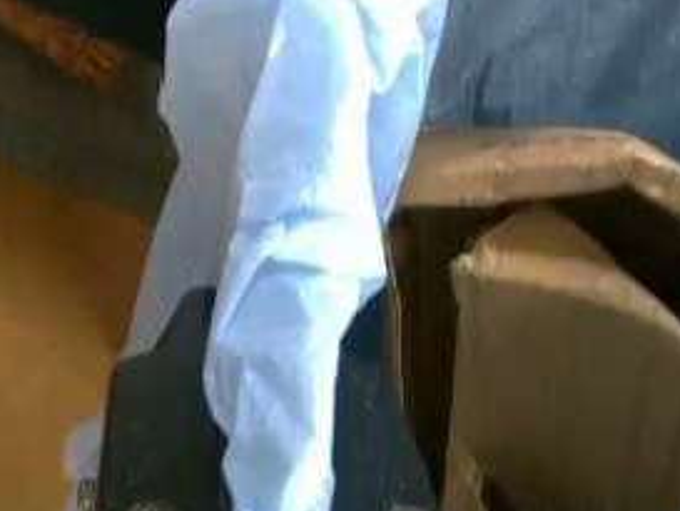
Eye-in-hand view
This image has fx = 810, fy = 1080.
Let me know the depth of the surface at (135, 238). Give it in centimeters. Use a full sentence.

The surface at (135, 238) appears at a camera distance of 119.7 centimeters.

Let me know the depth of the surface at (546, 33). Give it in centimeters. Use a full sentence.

The surface at (546, 33) appears at a camera distance of 17.9 centimeters.

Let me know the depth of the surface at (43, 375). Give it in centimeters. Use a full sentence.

The surface at (43, 375) appears at a camera distance of 99.6 centimeters.

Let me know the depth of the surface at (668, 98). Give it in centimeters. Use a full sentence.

The surface at (668, 98) appears at a camera distance of 19.0 centimeters.

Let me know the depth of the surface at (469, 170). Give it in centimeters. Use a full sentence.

The surface at (469, 170) appears at a camera distance of 16.6 centimeters.

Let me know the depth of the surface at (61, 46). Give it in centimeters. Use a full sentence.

The surface at (61, 46) appears at a camera distance of 106.3 centimeters.

